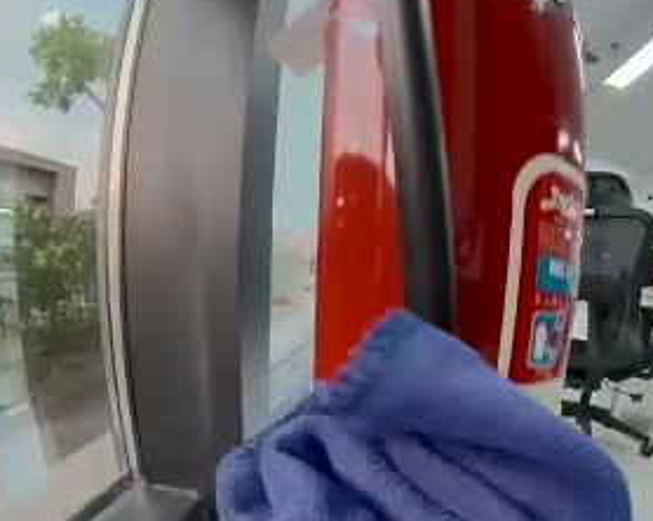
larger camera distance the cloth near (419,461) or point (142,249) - Point (142,249).
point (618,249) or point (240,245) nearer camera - Point (240,245).
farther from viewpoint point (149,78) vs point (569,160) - Point (149,78).
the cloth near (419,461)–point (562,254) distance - 9.2 cm.
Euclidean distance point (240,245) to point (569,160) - 22.5 cm.
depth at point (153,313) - 28.9 cm.
